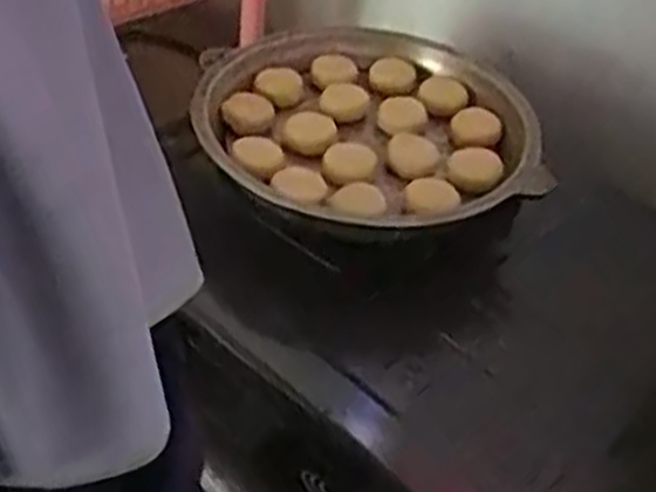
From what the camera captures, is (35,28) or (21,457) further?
(21,457)

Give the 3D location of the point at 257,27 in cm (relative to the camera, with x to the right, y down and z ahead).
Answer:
(-7.2, -22.3, 93.9)

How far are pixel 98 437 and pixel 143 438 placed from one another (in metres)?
0.016

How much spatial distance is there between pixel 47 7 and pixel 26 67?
17 millimetres

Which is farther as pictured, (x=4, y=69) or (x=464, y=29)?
(x=464, y=29)

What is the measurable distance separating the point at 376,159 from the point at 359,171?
0.064 ft

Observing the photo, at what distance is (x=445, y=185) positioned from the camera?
666 mm

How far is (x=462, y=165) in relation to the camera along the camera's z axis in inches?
27.29

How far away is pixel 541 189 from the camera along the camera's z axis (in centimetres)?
66.9

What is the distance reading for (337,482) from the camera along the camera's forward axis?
580mm

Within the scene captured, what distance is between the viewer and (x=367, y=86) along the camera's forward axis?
0.782 m

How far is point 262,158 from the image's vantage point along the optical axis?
677mm

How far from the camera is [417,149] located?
71.1 centimetres

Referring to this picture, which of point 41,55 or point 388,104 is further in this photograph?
point 388,104

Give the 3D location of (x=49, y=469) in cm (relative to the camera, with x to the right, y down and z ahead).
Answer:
(-8.5, 6.8, 28.0)

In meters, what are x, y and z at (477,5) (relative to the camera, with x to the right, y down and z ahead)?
(0.155, -0.249, 0.955)

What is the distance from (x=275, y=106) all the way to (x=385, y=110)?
90 mm

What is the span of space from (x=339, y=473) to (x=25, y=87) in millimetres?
418

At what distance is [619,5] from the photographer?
0.838 m

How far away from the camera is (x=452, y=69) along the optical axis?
77.8cm

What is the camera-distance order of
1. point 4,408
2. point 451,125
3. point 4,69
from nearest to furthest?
point 4,69
point 4,408
point 451,125

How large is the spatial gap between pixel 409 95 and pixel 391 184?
0.121 meters

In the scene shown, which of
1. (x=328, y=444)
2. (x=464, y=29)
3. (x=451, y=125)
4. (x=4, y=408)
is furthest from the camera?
(x=464, y=29)
